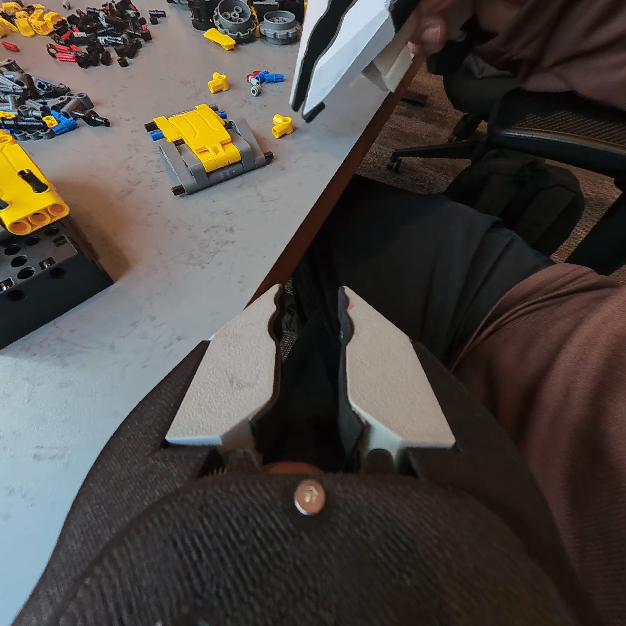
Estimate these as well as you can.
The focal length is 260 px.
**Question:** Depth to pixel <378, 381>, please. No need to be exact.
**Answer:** 3 inches

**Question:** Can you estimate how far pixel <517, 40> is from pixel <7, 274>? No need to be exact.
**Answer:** 14 inches

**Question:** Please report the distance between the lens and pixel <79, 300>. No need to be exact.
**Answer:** 5 inches

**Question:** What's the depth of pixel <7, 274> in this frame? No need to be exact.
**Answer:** 4 inches

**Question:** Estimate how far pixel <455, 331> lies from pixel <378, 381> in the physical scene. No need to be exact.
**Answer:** 7 inches

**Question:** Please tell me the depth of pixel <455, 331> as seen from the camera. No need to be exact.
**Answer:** 9 inches

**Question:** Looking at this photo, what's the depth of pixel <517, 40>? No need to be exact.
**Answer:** 8 inches

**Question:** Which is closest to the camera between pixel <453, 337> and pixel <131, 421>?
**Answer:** pixel <131, 421>

